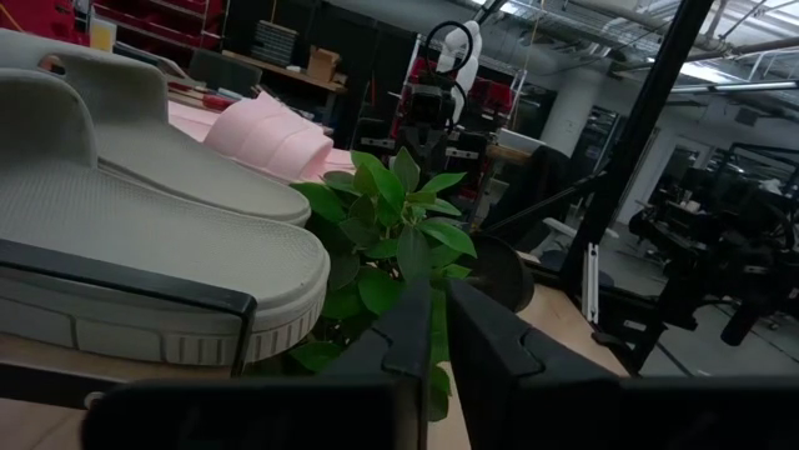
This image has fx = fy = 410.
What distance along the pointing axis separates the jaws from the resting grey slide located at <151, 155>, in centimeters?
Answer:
15 cm from the fingertips.
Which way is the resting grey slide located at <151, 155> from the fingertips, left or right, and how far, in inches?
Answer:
Just about 7 in to the left.
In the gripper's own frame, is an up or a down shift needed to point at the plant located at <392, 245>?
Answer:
You'd move down.
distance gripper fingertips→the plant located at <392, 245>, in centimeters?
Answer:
That's about 16 cm.
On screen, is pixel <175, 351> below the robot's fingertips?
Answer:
Yes.
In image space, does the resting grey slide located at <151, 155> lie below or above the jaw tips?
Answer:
The resting grey slide located at <151, 155> appears above the jaw tips in the picture.
